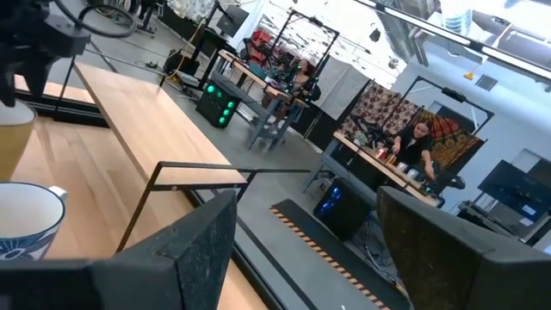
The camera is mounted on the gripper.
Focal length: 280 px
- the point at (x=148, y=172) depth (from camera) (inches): 15
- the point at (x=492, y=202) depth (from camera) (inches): 101
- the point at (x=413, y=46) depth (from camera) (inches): 180
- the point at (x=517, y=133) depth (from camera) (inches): 152
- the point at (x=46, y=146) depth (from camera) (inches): 21
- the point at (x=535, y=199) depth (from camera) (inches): 94
